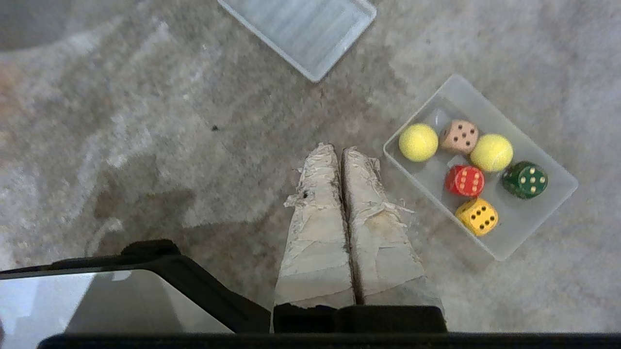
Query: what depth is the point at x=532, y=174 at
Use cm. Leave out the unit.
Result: 50.2
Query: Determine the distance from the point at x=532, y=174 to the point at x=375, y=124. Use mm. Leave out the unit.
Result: 271
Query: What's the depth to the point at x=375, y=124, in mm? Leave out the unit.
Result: 580
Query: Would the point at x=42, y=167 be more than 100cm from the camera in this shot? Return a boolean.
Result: False
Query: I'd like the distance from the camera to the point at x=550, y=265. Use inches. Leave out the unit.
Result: 21.5
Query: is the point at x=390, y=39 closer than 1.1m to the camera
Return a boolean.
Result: True
